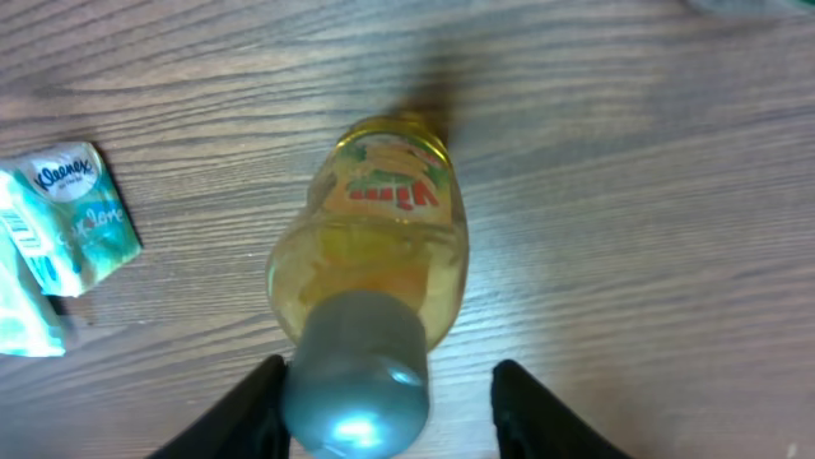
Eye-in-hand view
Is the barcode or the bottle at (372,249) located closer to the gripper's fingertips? bottle
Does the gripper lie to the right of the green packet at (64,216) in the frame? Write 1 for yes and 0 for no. 1
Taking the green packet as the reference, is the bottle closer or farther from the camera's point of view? closer
